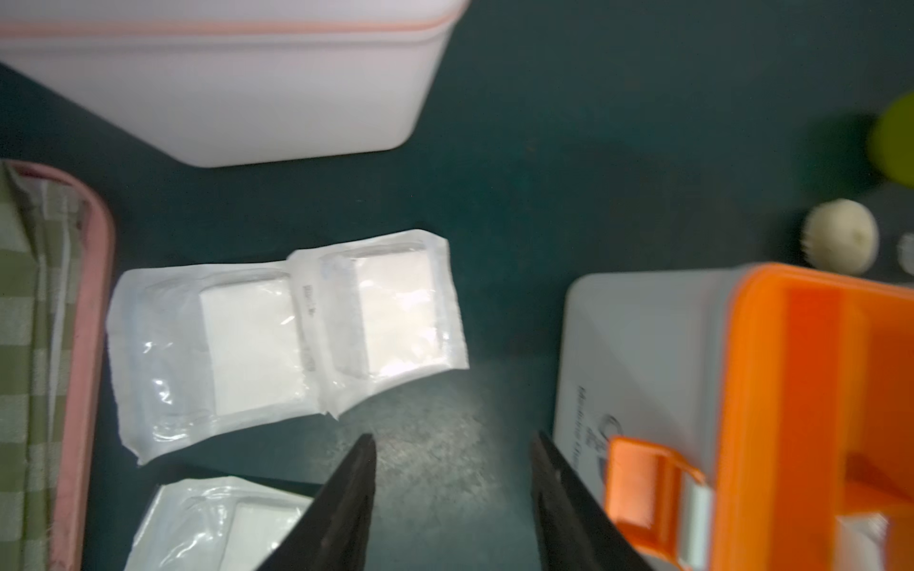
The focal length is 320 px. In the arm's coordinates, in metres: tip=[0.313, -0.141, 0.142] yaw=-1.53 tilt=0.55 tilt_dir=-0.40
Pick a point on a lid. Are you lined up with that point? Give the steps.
Lid: at (249, 20)
Spot straight below the gripper: (404, 359)
Offset right in the picture ~ -0.055 m
Offset up in the picture ~ 0.114 m
Picture right, in the arm's axes = (cos(yaw), sin(yaw)) = (cos(-1.53), sin(-1.53)) = (0.041, -0.999)
Picture up, in the arm's axes = (-sin(yaw), cos(yaw)) = (0.999, 0.041)
Move = offset right * picture right + offset up * picture up = -0.055 * (0.041, -0.999) + 0.114 * (0.999, 0.041) = (0.112, 0.060) m
Goal = tip + move = (0.313, -0.141) + (0.112, 0.060) = (0.425, -0.081) m
Length of the move = sqrt(0.112**2 + 0.060**2) = 0.127 m
Lined up (within 0.02 m)? 0.127 >= 0.02, so no
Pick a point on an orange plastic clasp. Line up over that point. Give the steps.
Orange plastic clasp: at (645, 468)
Spot straight below the gripper: (404, 359)
Offset right in the picture ~ 0.105 m
Offset up in the picture ~ -0.034 m
Picture right, in the arm's axes = (cos(yaw), sin(yaw)) = (cos(-1.53), sin(-1.53)) = (0.041, -0.999)
Picture up, in the arm's axes = (-sin(yaw), cos(yaw)) = (0.999, 0.041)
Move = offset right * picture right + offset up * picture up = 0.105 * (0.041, -0.999) + (-0.034) * (0.999, 0.041) = (-0.030, -0.106) m
Goal = tip + move = (0.313, -0.141) + (-0.030, -0.106) = (0.283, -0.247) m
Length of the move = sqrt((-0.030)**2 + (-0.106)**2) = 0.110 m
Lined up before moving (within 0.02 m)? 0.110 >= 0.02, so no
